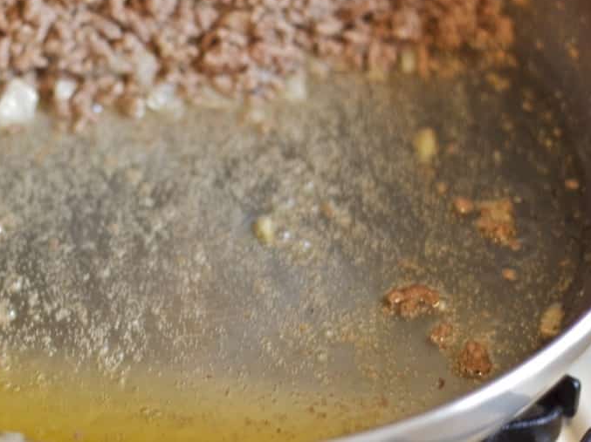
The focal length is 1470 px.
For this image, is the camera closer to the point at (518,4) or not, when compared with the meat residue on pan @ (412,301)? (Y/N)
N

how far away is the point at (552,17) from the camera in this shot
About 50.2cm

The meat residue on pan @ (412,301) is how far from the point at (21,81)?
About 15.2cm

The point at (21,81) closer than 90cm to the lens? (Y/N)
Y

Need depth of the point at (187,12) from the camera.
About 50.4cm

